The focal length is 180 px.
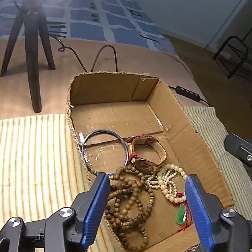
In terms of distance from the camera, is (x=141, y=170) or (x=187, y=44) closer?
(x=141, y=170)

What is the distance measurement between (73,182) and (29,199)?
64mm

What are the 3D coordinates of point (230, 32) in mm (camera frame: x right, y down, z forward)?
(1192, -1116, 1666)

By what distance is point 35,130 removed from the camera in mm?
246

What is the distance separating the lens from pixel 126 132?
29.1cm

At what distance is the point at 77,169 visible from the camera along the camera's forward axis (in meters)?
0.235

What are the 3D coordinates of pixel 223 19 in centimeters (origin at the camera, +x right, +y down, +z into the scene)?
(102.3, -118.3, 151.6)

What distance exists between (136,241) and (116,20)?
725 millimetres

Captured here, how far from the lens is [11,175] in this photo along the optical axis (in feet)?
0.645

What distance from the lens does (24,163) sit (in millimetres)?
212

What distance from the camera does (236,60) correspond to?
1966 mm

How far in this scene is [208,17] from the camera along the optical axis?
1.504m

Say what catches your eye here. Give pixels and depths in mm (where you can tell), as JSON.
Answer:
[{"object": "black tripod", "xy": [29, 43], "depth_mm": 214}, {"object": "red-strapped watch", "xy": [147, 152], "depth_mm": 284}, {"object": "cream bead bracelet", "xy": [168, 183]}, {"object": "dark ring bangle", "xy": [103, 152]}, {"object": "brown wooden bead string", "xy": [129, 205]}, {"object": "shallow cardboard box", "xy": [200, 149], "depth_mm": 261}]

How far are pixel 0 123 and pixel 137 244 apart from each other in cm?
25.3

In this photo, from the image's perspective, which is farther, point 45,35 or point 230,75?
point 230,75

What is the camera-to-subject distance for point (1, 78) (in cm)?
28.4

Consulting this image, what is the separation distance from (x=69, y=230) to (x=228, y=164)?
35.6 centimetres
